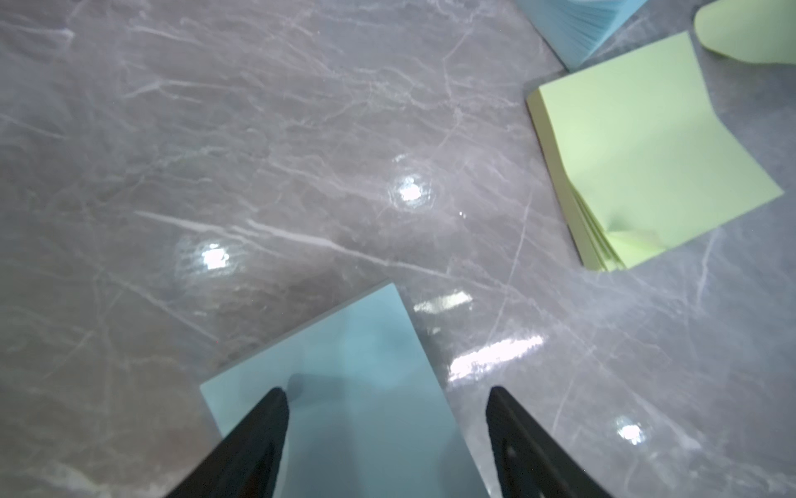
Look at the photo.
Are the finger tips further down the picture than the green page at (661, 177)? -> yes
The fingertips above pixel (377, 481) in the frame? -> yes
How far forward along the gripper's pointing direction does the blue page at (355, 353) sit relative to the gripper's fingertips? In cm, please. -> 1.4cm
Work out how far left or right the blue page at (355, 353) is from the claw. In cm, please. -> left by 1.3cm
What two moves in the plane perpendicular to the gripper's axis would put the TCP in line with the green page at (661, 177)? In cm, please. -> right by 11.2cm / up by 6.0cm
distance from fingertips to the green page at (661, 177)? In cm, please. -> 13.7cm
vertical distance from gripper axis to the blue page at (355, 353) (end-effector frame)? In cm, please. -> up by 0.7cm
